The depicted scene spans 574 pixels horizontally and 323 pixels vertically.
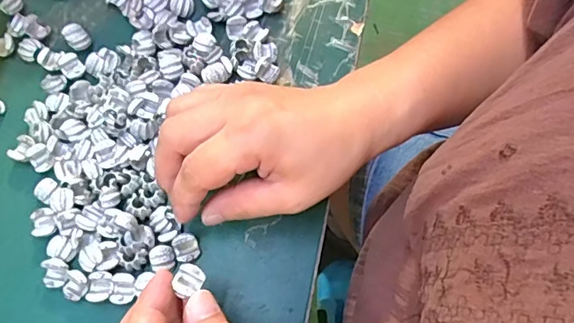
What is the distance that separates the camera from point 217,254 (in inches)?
11.73

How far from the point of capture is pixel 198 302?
0.233m

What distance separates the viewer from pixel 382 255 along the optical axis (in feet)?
0.999

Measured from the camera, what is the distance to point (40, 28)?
0.346 meters

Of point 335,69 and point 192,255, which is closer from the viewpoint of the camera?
point 192,255

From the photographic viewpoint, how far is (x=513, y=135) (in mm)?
198

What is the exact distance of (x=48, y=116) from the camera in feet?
1.052

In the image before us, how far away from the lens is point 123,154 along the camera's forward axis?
0.305 meters

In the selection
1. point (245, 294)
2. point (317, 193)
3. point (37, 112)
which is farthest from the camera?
point (37, 112)

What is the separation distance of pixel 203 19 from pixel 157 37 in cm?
3.5

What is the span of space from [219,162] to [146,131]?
92 millimetres

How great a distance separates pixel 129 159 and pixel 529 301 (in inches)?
9.15

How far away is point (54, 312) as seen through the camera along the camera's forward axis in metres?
0.285

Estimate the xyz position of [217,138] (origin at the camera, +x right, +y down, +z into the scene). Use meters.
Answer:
(-0.034, -0.011, 0.241)

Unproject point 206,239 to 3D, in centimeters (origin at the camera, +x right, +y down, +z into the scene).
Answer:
(-4.9, 4.8, 30.0)

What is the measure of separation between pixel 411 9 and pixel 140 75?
106.7 centimetres

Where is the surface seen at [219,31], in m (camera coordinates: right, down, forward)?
(-0.048, -0.093, 0.347)

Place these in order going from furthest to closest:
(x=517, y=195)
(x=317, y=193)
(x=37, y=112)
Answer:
(x=37, y=112) > (x=317, y=193) > (x=517, y=195)

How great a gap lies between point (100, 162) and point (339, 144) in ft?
0.500

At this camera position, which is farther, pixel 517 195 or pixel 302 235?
pixel 302 235

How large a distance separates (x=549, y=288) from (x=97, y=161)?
0.252 meters

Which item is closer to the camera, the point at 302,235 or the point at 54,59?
the point at 302,235

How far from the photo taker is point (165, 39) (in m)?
0.339
